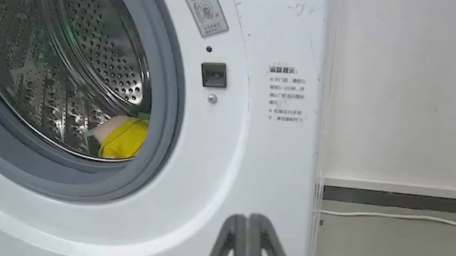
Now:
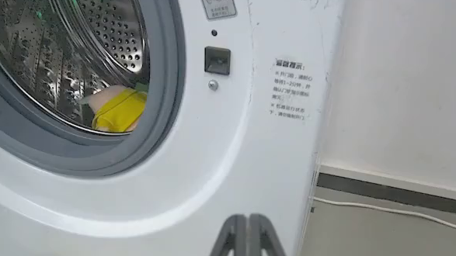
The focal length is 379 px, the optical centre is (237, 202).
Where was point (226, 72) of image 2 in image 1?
[223, 85]
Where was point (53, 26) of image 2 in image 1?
[55, 67]
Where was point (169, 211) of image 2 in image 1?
[179, 228]
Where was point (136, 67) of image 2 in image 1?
[137, 99]
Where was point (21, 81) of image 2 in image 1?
[29, 120]
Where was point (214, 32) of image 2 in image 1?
[208, 48]
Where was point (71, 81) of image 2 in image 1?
[75, 117]
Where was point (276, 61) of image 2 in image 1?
[269, 68]
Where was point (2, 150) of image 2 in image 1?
[14, 185]
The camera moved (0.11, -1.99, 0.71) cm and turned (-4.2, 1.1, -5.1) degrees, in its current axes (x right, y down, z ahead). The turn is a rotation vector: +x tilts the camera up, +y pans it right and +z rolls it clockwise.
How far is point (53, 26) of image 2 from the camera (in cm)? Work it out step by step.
In image 1: (55, 67)
Lens distortion: small
Without the rotation = (55, 67) rotated by (4.2, -1.1, 5.1) degrees = (55, 17)
Disparity in y = 17 - 26 = -9 px, too small to triangulate
Depth ≈ 57.7 cm
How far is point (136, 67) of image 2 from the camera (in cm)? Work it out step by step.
In image 1: (137, 99)
Lens distortion: small
Without the rotation = (137, 99) rotated by (4.2, -1.1, 5.1) degrees = (138, 59)
Disparity in y = 59 - 67 = -8 px, too small to triangulate
Depth ≈ 70.0 cm
